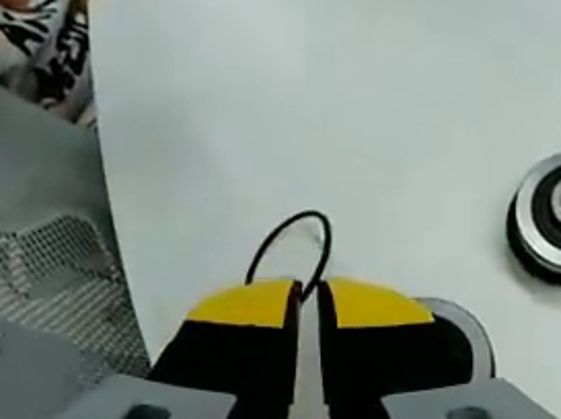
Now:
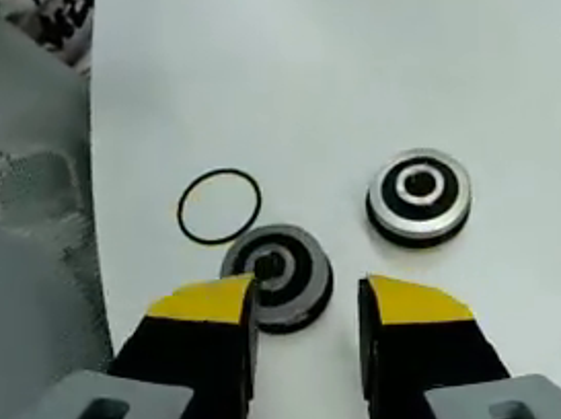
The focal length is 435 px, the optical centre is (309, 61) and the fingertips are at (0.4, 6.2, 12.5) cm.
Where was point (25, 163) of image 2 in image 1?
[41, 234]
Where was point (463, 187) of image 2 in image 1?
out of view
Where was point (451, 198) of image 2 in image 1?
out of view
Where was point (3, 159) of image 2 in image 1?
[8, 238]
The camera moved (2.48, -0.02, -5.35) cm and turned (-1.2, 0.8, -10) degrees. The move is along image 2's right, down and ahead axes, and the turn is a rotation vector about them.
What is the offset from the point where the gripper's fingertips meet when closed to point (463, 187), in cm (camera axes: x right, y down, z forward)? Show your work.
In image 1: out of view, so can't triangulate
Depth: about 15.7 cm
Right of the camera: about 6.0 cm
Down from the camera: about 4.9 cm
From the fingertips = (right, down, depth) - fingertips = (6.0, 4.9, 15.7) - (0.4, 6.2, 12.5) = (5.6, -1.3, 3.2) cm
Is that point where the fingertips would close? no
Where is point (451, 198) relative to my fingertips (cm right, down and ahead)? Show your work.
In image 1: out of view, so can't triangulate
Depth: about 15.5 cm
Right of the camera: about 5.4 cm
Down from the camera: about 5.2 cm
From the fingertips = (right, down, depth) - fingertips = (5.4, 5.2, 15.5) - (0.4, 6.2, 12.5) = (5.0, -1.0, 3.0) cm
Is that point where the fingertips would close? no
